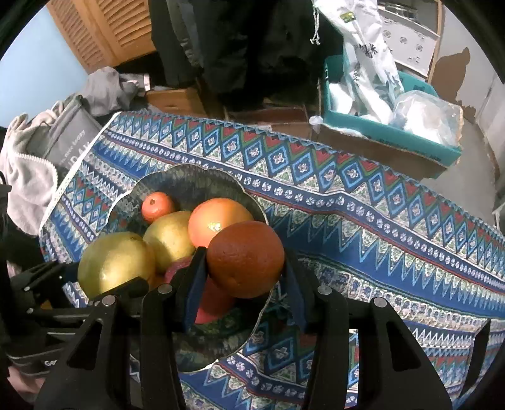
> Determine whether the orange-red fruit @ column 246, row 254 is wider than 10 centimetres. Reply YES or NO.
NO
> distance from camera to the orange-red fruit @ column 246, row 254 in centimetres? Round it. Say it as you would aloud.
ten centimetres
